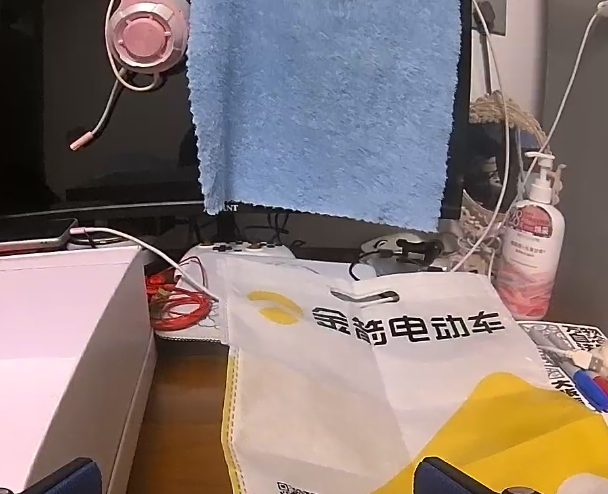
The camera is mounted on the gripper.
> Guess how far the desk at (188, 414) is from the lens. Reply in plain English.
Somewhere near 0.364 meters.
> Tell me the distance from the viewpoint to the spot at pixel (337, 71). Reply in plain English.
0.538 meters from the camera.
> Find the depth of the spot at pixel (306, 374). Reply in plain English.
I'd estimate 0.342 meters.
